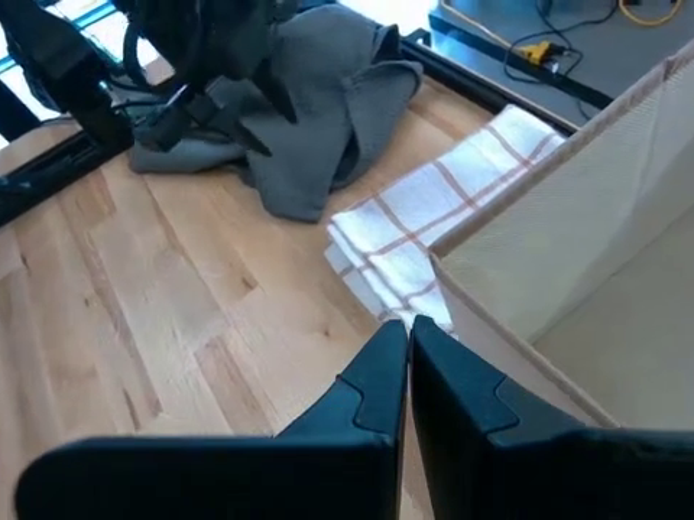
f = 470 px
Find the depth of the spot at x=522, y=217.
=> 215 millimetres
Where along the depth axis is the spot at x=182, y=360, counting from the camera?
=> 446 millimetres
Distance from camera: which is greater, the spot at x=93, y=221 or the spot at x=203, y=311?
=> the spot at x=93, y=221
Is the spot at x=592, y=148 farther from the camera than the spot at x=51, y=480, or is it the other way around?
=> the spot at x=592, y=148
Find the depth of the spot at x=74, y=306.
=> 522 millimetres
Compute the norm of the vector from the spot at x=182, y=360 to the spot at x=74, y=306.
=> 169 millimetres
